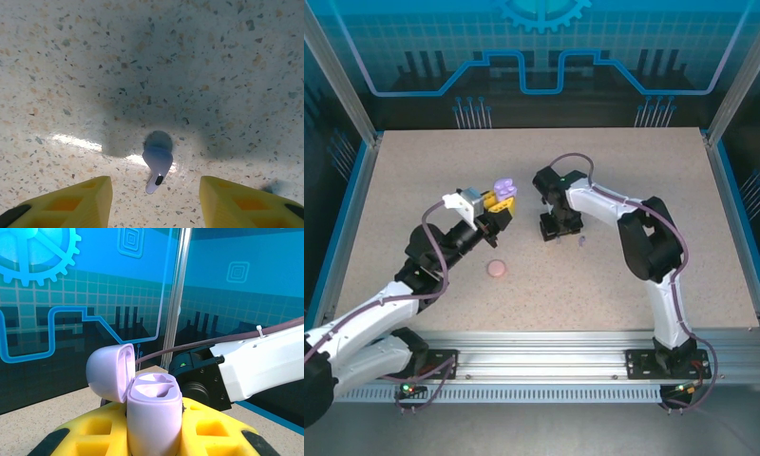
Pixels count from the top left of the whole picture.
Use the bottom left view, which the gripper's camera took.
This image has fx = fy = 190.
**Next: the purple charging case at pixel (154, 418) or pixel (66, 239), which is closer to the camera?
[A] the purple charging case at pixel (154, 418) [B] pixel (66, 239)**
[A]

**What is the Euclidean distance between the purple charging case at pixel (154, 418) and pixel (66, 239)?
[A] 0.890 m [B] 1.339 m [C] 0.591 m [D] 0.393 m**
[C]

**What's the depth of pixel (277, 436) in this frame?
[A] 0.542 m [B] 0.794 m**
[A]

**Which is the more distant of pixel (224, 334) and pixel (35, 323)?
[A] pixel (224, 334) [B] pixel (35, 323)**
[A]

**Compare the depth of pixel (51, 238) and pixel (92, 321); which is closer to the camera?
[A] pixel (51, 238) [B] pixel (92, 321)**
[A]

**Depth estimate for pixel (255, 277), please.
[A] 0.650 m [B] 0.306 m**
[A]

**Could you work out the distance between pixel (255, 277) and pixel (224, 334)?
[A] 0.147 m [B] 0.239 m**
[B]

